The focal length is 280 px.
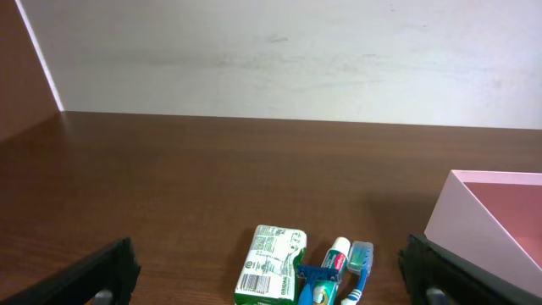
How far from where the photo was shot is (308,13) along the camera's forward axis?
0.516 meters

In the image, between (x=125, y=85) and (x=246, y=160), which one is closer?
(x=246, y=160)

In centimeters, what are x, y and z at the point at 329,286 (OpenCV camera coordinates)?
(5.3, 12.0, 24.7)

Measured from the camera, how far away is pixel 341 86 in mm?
583

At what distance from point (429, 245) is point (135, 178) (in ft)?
1.403

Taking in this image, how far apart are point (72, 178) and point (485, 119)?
2.645ft

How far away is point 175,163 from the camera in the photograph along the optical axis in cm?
46.4

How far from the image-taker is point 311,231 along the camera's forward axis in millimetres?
335

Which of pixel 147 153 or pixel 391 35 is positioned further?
pixel 391 35

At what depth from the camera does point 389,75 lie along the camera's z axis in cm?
56.4

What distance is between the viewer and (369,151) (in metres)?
0.511

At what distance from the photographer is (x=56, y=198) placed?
378 millimetres

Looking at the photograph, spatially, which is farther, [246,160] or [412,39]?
[412,39]

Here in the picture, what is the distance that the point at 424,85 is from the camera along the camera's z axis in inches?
22.41

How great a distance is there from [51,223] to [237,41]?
428 mm

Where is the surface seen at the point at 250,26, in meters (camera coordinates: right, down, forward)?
(-0.042, -0.246, 0.533)

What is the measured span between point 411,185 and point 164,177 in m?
0.380
